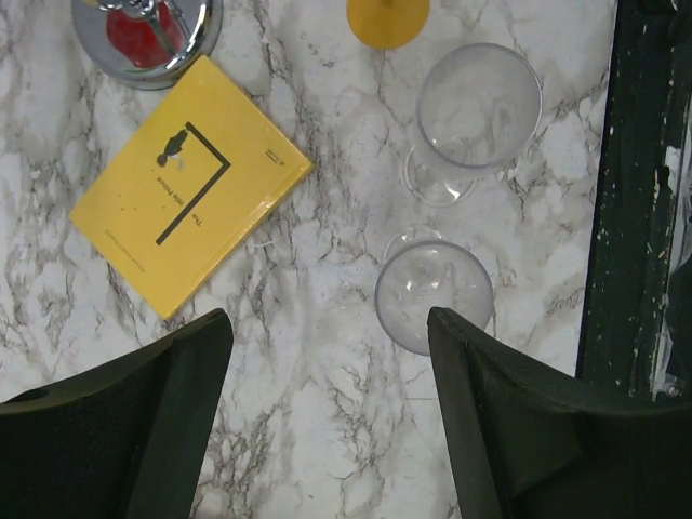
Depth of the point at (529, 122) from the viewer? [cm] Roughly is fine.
About 18 cm from the camera.
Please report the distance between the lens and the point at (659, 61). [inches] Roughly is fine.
14 in from the camera.
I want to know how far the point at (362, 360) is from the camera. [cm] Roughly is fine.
Maybe 41 cm.
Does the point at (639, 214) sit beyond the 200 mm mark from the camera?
yep
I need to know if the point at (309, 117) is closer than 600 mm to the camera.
yep
